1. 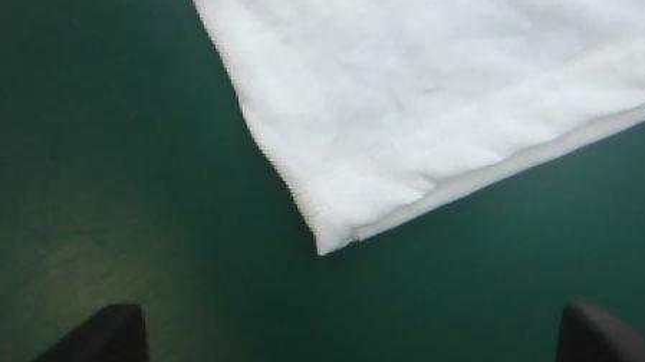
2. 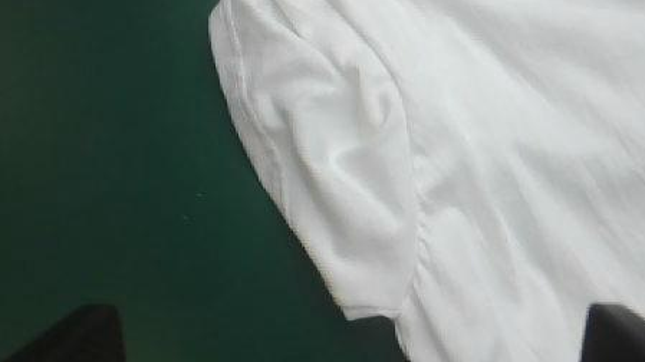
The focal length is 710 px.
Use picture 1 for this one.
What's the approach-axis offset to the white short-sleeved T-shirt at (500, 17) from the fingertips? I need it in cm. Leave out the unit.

11

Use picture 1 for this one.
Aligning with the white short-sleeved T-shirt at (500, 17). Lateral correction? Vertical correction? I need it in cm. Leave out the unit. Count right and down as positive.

(4, -4)

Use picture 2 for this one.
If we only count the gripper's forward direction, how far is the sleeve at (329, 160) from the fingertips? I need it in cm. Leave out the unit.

21

